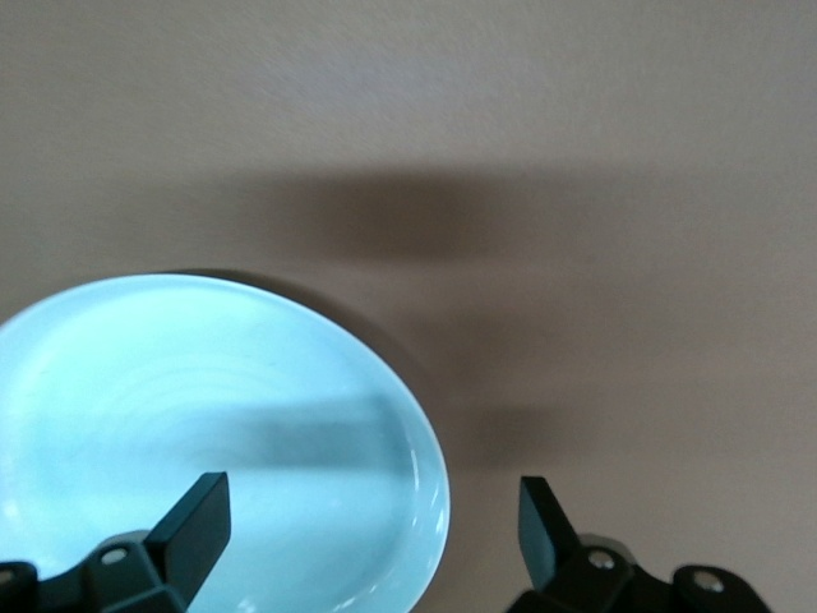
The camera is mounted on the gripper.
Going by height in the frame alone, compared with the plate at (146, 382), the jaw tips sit lower.
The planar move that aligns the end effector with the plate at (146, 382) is 0.092 meters to the left and 0.028 meters up.
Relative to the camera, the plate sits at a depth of 0.190 meters.
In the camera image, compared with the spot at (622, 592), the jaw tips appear higher.
